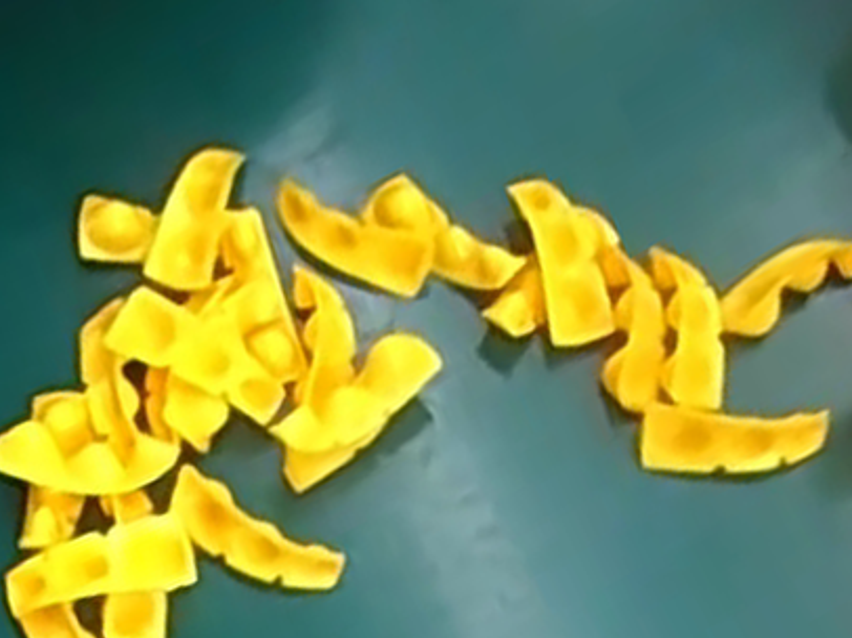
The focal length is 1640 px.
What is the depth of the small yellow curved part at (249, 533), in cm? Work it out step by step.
Edge pixels: (172, 491), (334, 586)
Physical size ≈ 3.0 cm
Apparent size = √((334 - 172)² + (586 - 491)²) = 188 px
Depth = focal length · physical size / apparent size = 1640 · 3.0 / 188 = 26.2 cm
